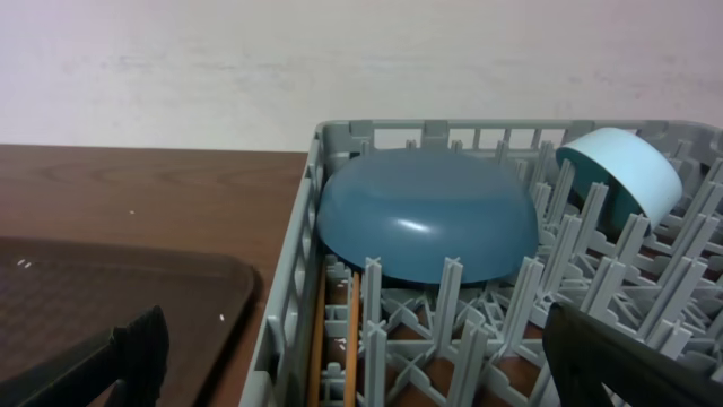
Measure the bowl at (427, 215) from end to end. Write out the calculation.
Actual span ≈ 17.4 cm
Endpoints: (318, 216), (536, 216)
Span in the image = 536 − 318 = 218 px
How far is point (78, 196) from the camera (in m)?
0.50
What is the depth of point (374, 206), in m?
0.28
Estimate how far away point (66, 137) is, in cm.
64.7
